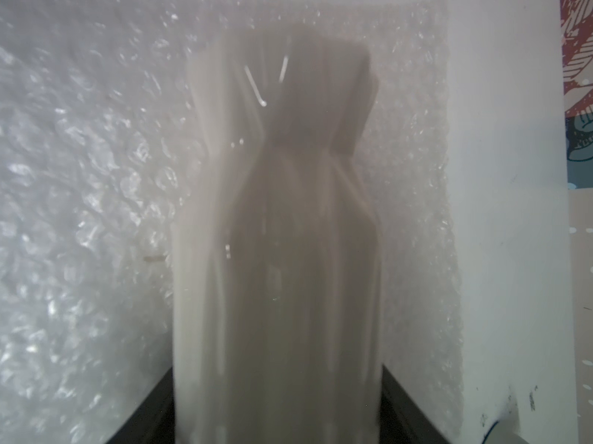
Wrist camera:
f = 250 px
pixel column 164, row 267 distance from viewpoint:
8.7 cm.
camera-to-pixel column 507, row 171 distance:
23.3 cm.
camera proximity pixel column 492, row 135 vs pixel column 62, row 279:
Pixel column 62, row 279.
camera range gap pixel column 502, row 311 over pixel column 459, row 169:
5.9 cm.
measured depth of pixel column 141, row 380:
8.6 cm.
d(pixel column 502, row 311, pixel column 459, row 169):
14.8 cm.
